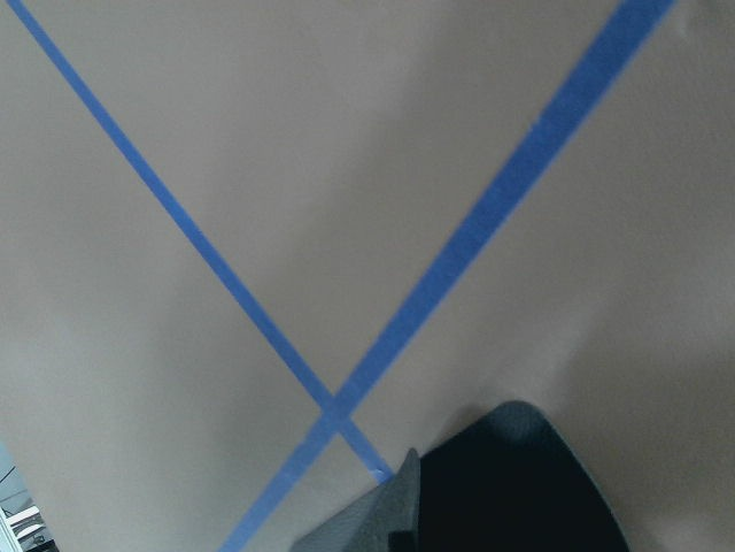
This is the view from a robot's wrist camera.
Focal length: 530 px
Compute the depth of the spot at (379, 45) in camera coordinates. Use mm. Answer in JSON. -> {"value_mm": 164}
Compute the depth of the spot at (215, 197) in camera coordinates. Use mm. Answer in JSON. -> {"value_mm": 226}
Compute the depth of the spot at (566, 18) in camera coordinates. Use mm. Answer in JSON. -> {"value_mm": 133}
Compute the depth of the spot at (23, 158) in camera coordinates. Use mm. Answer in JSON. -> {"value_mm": 335}
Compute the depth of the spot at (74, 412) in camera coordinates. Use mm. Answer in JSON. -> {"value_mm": 361}
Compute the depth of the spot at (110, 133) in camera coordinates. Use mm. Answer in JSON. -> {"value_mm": 268}
